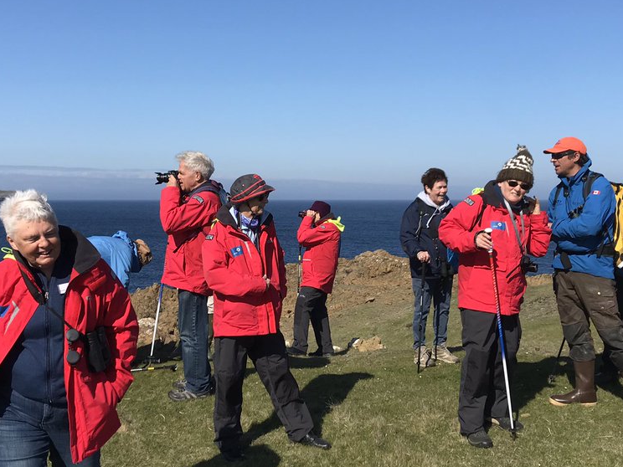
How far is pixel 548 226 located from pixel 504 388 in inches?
84.4

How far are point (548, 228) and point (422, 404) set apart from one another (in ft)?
9.60

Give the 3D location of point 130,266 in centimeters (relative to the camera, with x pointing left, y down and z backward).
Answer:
(304, 56, -970)

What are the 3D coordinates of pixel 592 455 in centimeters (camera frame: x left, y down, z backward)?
(-300, 238, -635)

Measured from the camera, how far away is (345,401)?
847 centimetres

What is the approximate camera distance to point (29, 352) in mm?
4120

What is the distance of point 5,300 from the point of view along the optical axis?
4134 mm

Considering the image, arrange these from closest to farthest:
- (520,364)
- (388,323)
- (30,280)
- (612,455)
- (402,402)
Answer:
(30,280), (612,455), (402,402), (520,364), (388,323)

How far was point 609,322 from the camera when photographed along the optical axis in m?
7.30

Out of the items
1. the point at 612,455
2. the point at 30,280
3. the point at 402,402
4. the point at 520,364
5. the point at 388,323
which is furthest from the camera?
the point at 388,323

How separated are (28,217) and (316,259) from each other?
8.30 meters

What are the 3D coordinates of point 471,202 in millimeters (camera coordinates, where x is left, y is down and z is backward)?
(-1867, -366, -6824)

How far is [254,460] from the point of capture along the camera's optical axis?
6700mm

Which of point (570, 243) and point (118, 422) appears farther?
point (570, 243)

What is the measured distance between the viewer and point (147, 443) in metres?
7.30

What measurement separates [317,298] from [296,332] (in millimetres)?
1154

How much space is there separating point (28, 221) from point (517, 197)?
5128 mm

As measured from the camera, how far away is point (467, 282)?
270 inches

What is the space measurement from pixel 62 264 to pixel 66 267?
0.04 metres

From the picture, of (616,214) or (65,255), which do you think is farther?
(616,214)

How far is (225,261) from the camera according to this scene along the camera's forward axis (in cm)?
638

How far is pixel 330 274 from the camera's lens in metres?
12.2

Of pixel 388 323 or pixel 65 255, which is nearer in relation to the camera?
pixel 65 255
